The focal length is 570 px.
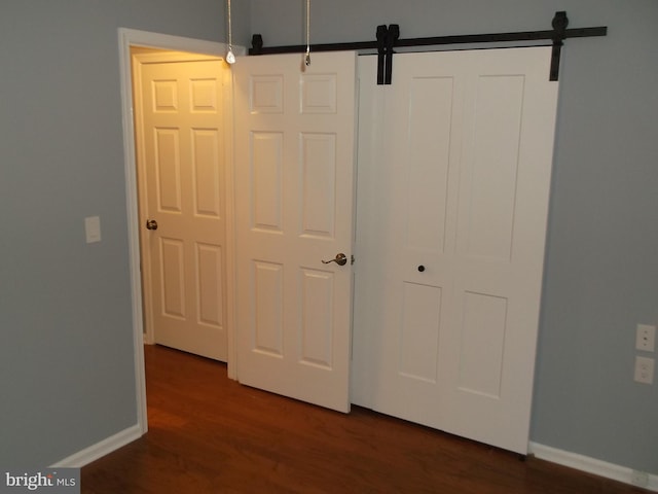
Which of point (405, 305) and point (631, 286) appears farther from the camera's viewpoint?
point (405, 305)

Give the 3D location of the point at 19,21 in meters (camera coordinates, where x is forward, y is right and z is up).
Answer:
(2.20, -1.20, 0.88)

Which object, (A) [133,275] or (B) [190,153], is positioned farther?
(B) [190,153]

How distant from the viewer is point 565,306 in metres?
2.64

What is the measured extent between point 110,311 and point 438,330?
1634 millimetres

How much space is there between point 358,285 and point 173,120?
169 centimetres

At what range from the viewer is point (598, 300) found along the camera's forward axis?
256 centimetres

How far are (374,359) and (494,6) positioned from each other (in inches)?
73.8

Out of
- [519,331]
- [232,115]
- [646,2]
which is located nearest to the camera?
[646,2]

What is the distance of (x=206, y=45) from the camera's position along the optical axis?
3.02m

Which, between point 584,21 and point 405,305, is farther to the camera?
point 405,305

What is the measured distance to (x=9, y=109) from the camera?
222 cm

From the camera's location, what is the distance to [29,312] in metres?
2.38

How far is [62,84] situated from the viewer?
2.38 meters

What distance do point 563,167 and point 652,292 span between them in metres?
0.66

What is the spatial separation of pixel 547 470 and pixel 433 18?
2236 mm

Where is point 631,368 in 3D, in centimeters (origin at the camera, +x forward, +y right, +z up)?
(255, 136, -55)

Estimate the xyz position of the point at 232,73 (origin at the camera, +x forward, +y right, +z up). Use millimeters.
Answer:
(3184, -539, 972)

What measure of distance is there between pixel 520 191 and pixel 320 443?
160 cm

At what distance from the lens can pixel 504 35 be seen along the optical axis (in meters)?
2.56

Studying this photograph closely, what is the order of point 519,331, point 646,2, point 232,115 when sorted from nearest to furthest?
1. point 646,2
2. point 519,331
3. point 232,115

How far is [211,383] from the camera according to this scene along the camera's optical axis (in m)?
3.57

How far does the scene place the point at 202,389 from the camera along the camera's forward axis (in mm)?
3486
